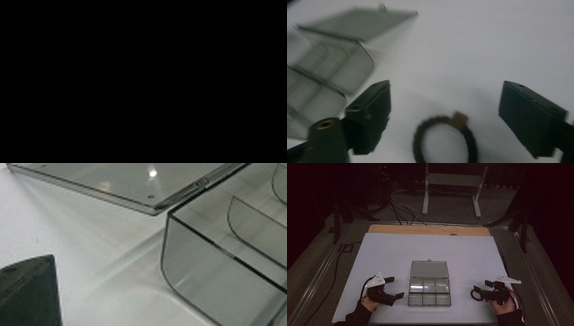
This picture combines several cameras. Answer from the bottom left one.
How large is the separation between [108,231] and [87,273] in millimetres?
33

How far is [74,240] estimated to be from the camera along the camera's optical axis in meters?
0.20

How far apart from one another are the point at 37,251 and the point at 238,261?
10.7 centimetres

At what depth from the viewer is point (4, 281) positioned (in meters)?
0.08

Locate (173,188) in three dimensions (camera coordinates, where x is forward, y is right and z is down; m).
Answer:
(0.247, 0.021, -0.038)

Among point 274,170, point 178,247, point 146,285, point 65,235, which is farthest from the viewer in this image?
point 274,170

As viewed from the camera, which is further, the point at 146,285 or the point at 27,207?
the point at 27,207

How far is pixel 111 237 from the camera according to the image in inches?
8.22

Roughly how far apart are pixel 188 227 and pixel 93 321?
0.203 feet

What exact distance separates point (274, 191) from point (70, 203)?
0.467 feet

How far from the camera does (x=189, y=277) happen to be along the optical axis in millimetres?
166

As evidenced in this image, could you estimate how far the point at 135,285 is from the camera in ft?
0.61

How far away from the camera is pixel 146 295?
0.18 meters

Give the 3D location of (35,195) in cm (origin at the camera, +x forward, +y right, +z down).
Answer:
(22.8, -6.3, -2.9)

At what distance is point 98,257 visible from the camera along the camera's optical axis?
0.20m

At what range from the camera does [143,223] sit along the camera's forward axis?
0.718 feet

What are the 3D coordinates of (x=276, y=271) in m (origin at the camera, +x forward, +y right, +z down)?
(0.198, 0.076, 0.016)

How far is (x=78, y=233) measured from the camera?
0.21m

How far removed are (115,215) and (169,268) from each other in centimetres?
6.3

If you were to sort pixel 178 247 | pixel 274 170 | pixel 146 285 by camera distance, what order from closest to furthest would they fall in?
1. pixel 178 247
2. pixel 146 285
3. pixel 274 170

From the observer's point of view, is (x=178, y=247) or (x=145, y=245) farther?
(x=145, y=245)

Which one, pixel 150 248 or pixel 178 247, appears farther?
pixel 150 248

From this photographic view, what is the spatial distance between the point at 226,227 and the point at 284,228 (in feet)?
0.13
